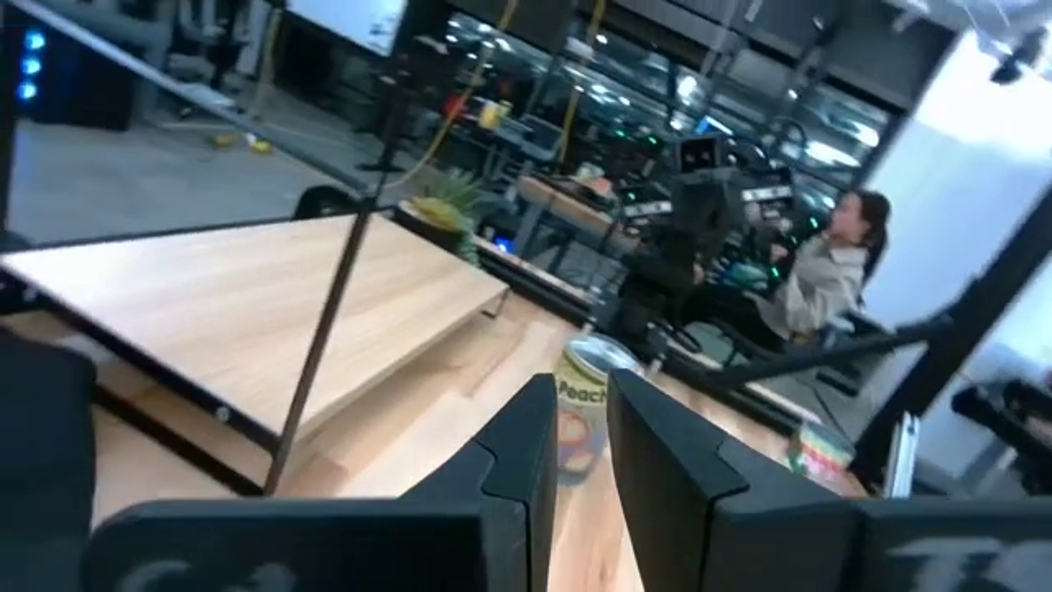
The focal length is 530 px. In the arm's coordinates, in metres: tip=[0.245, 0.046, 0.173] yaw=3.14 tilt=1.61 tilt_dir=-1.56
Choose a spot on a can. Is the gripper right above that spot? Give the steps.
Can: pixel (594, 356)
Going straight down, the gripper lands: below the image
Error right in the image: about 0.084 m
Error up in the image: about 0.278 m
Image right, in the arm's axes = (cos(yaw), sin(yaw)) = (cos(3.14), sin(3.14)) = (-1.000, 0.002)
Image up, in the arm's axes = (-sin(yaw), cos(yaw)) = (-0.002, -1.000)
Move = error right * image right + error up * image up = 0.084 * (-1.000, 0.002) + 0.278 * (-0.002, -1.000) = (-0.085, -0.278) m
New position = tip + move = (0.245, 0.046) + (-0.085, -0.278) = (0.160, -0.232) m
Distance to move = sqrt((-0.085)^2 + (-0.278)^2) = 0.291 m
Lined up (within 0.02 m)? 0.291 >= 0.02, so no
